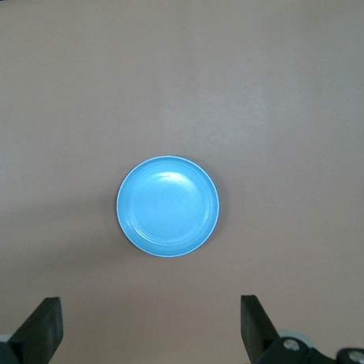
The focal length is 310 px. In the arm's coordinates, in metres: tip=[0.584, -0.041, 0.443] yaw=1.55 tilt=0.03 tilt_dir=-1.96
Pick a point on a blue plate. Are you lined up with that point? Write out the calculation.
Blue plate: pixel (168, 207)
Going straight down, the gripper lands at: (172, 196)
Gap right in the image ≈ -0.008 m
Gap up in the image ≈ -0.022 m
Image right, in the arm's axes = (cos(yaw), sin(yaw)) = (cos(1.55), sin(1.55)) = (0.021, 1.000)
Image up, in the arm's axes = (-sin(yaw), cos(yaw)) = (-1.000, 0.021)
Move = gap right * image right + gap up * image up = -0.008 * (0.021, 1.000) + (-0.022) * (-1.000, 0.021) = (0.022, -0.008) m
Goal = tip + move = (0.584, -0.041) + (0.022, -0.008) = (0.606, -0.049) m
Distance to move = sqrt(0.022^2 + (-0.008)^2) = 0.023 m
Lined up (within 0.02 m)? 0.023 >= 0.02, so no
